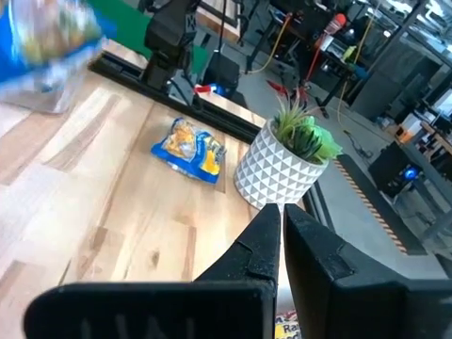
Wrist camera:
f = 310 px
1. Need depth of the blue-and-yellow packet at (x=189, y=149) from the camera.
I'd say 19.8 in.
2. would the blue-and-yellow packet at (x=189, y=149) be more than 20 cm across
no
